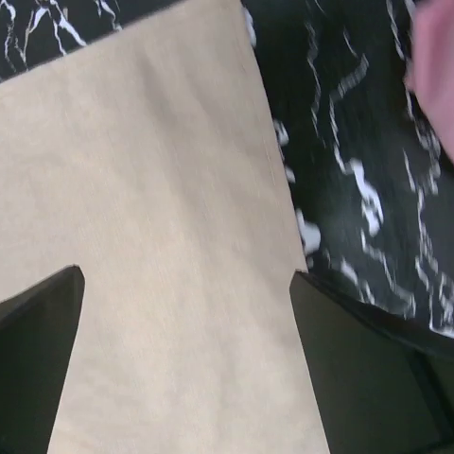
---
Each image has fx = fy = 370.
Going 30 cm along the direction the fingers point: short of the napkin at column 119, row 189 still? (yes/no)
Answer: No.
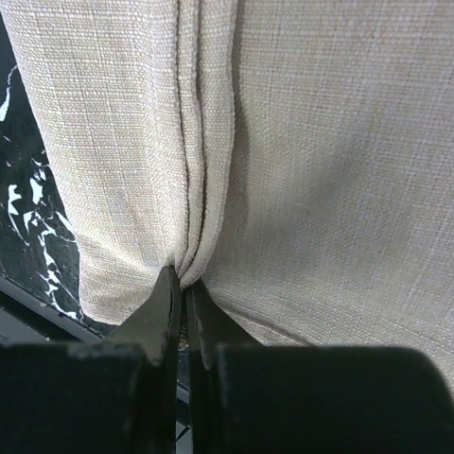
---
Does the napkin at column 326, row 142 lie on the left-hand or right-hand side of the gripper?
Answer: My answer: right.
